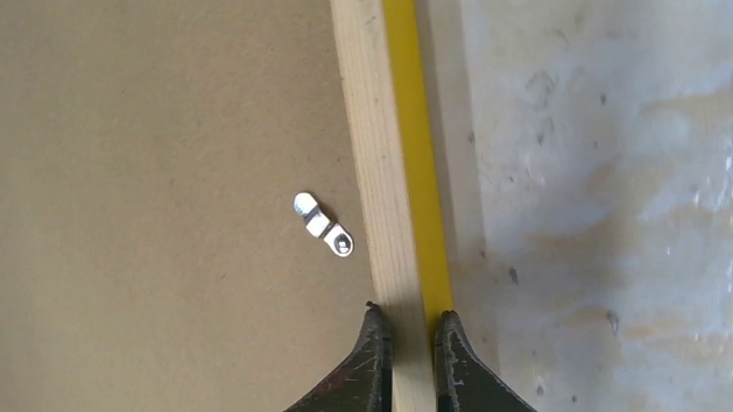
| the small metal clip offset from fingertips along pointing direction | 3.0 cm |
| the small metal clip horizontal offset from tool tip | left: 3.2 cm |
